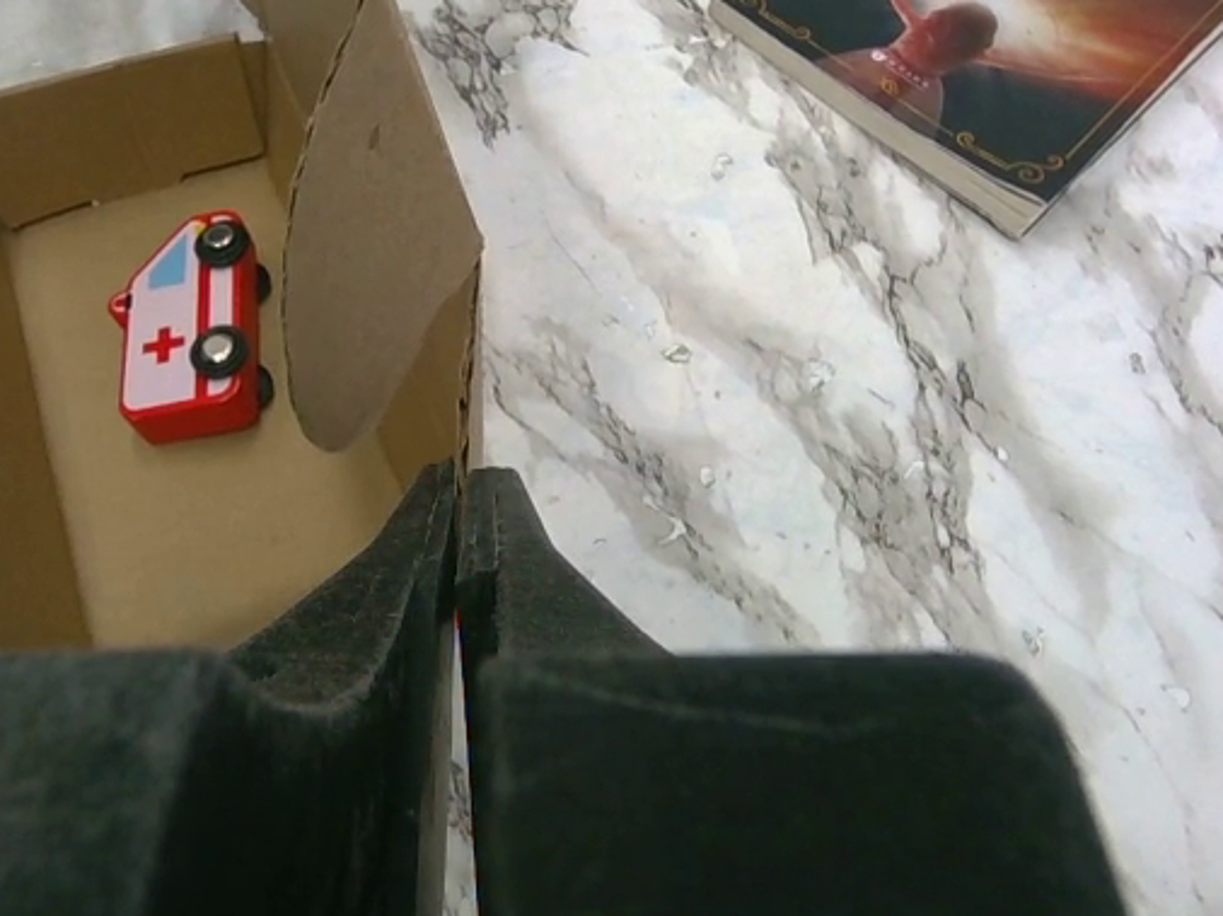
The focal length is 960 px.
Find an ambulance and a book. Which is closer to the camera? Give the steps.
Ambulance: at (196, 380), depth ≈ 26.5 cm
Book: at (1001, 1), depth ≈ 36.8 cm
Comparison: 26.5 < 36.8
Closer to the camera: ambulance
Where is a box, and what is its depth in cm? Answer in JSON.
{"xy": [95, 537], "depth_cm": 26.4}
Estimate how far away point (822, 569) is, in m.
0.28
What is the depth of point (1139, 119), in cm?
35.8
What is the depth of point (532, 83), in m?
0.35
